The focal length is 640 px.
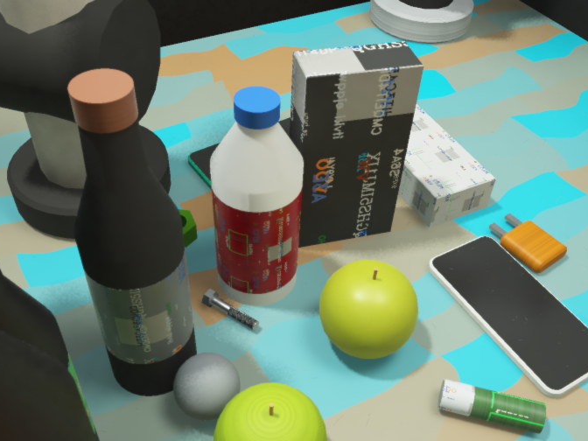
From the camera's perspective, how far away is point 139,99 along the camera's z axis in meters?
0.52

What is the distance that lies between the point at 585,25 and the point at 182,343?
711 millimetres

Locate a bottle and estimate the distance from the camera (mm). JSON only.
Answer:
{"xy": [129, 240], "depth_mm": 350}

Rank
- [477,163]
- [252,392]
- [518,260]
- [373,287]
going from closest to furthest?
[252,392] → [373,287] → [518,260] → [477,163]

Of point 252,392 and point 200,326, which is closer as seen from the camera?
point 252,392

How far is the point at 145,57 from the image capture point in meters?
0.51

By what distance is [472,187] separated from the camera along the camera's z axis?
570 millimetres

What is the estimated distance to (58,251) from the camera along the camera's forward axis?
1.786 feet

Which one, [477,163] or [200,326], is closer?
[200,326]

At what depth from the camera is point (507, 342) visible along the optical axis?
0.48 m

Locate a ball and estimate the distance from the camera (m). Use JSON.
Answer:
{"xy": [206, 385], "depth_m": 0.412}

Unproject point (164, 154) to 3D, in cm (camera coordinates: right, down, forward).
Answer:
(-11.6, -6.0, 58.9)

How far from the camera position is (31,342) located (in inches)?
11.81

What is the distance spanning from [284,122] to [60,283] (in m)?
0.28

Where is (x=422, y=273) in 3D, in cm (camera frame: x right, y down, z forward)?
(10.9, 4.5, 54.2)

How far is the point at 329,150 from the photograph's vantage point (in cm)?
48.9

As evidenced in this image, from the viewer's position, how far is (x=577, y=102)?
0.74 m

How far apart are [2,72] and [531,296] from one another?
436mm

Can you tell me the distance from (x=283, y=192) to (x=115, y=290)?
0.417ft

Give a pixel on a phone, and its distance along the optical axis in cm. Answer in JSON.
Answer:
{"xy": [521, 316], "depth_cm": 50.2}
